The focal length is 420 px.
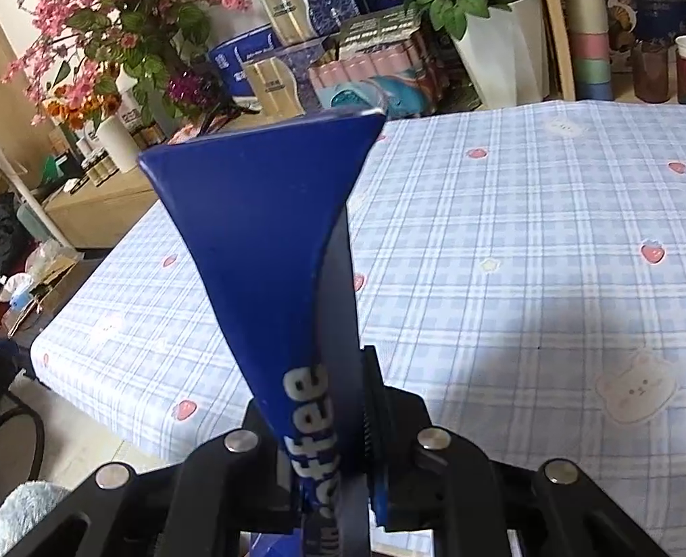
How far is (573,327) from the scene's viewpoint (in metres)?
0.291

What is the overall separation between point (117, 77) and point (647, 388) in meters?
1.468

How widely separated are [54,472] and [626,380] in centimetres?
145.5

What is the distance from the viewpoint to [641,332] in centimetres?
26.0

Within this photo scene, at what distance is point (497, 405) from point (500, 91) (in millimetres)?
523

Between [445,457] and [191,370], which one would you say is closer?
[445,457]

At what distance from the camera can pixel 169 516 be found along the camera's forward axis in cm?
5.6

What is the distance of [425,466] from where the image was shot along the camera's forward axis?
0.074 m

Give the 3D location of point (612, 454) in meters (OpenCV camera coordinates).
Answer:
(0.176, 0.117, 0.213)

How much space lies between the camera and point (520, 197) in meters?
0.420

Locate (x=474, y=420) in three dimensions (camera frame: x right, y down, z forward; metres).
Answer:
(0.092, 0.100, 0.272)

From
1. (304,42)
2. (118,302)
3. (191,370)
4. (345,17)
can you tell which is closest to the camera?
(191,370)

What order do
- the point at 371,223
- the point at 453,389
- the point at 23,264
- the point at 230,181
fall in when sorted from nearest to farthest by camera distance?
the point at 230,181 → the point at 453,389 → the point at 371,223 → the point at 23,264

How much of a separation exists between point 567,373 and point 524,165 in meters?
0.286

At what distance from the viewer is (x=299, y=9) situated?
2.490 ft

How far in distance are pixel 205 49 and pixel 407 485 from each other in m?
1.295

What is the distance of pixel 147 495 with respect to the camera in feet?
0.219

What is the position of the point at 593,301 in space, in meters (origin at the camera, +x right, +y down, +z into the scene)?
(0.206, 0.021, 0.299)

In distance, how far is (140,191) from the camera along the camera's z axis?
42.80 inches

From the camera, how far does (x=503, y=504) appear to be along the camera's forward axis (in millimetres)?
60

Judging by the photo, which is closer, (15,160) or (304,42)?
(304,42)

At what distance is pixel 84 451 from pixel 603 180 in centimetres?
141.0

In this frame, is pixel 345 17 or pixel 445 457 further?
pixel 345 17
